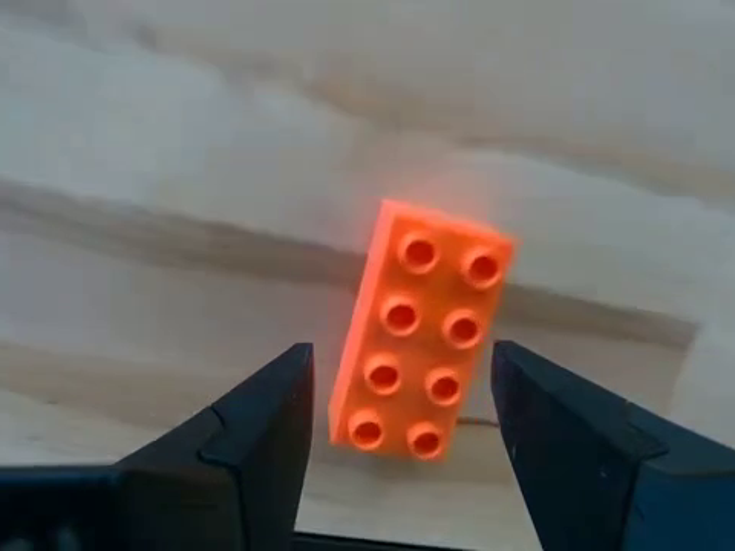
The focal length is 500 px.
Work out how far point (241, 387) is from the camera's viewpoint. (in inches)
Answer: roughly 3.2 in
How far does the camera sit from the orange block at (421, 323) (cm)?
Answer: roughly 12.5 cm
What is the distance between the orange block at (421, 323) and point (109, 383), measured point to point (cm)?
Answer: roughly 9.3 cm
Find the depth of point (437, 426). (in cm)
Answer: roughly 13.2 cm
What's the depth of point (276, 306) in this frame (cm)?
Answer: roughly 14.2 cm
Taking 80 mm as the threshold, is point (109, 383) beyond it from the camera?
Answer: yes
